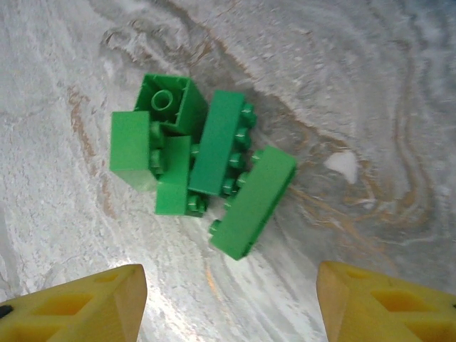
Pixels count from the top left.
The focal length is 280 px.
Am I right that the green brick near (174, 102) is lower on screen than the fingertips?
No
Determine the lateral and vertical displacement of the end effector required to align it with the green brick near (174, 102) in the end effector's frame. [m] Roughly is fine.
Left 0.03 m and up 0.04 m
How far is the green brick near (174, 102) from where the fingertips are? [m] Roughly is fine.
Roughly 0.11 m
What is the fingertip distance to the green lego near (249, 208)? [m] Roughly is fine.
Roughly 0.06 m
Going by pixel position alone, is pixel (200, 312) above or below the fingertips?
Below
